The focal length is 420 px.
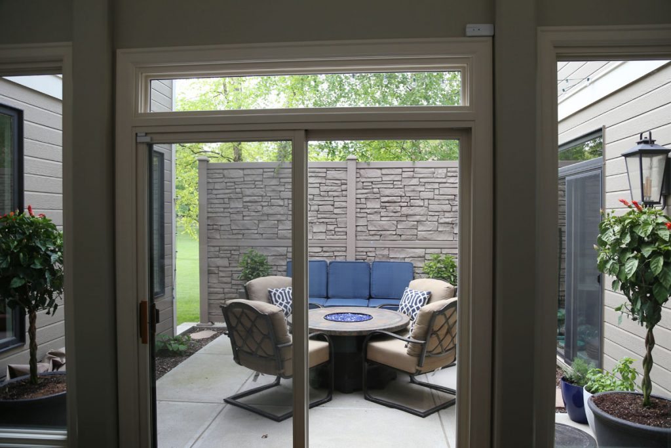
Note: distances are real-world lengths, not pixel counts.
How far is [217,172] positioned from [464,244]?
1.37m

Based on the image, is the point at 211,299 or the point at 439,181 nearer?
the point at 211,299

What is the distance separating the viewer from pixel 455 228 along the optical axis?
211 inches

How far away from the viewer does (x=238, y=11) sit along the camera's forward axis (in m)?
2.20

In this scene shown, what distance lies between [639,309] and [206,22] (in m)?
2.71

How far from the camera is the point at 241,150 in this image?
2277 millimetres

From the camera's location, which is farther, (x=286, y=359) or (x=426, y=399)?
(x=426, y=399)

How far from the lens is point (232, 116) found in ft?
7.28

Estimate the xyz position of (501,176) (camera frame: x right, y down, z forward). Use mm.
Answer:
(800, -231, 2021)

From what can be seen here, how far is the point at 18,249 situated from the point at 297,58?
2004 millimetres

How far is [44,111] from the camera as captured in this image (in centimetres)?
281

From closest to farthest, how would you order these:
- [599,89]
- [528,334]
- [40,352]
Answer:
[528,334]
[599,89]
[40,352]

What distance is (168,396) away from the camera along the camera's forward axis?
2.35m

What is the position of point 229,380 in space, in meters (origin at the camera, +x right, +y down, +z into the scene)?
(-0.58, 0.86, 2.30)

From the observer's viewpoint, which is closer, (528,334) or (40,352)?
(528,334)

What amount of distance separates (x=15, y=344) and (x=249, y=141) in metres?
2.21

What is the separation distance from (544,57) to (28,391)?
138 inches

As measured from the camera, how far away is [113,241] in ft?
7.38

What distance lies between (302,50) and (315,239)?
12.9ft

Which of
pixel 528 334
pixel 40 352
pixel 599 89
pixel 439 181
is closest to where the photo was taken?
pixel 528 334

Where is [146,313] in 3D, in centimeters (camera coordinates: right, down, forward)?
(-103, 49, 229)

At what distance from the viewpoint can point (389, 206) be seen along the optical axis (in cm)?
580

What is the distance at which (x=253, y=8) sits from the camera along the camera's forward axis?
219 cm
